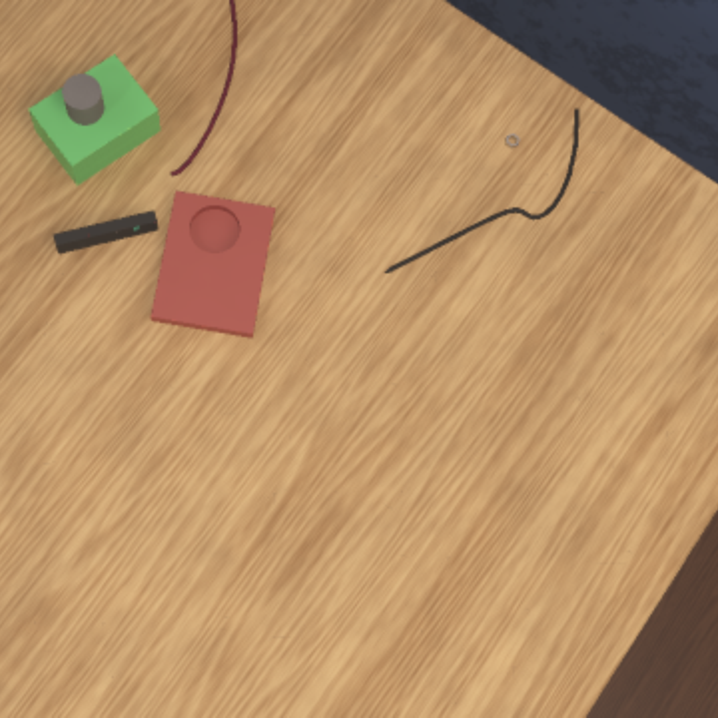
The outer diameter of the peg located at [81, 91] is 3 cm.
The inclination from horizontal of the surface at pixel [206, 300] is 0°.
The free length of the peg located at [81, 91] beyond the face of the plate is 3 cm.
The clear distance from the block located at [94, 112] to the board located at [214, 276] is 5 cm.
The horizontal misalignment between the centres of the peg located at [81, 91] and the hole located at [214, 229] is 13 cm.
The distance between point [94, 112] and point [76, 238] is 9 cm.
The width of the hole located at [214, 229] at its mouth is 4 cm.
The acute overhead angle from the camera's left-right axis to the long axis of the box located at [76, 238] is 16°.
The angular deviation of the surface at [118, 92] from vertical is 90°.
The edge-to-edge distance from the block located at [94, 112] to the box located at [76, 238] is 4 cm.
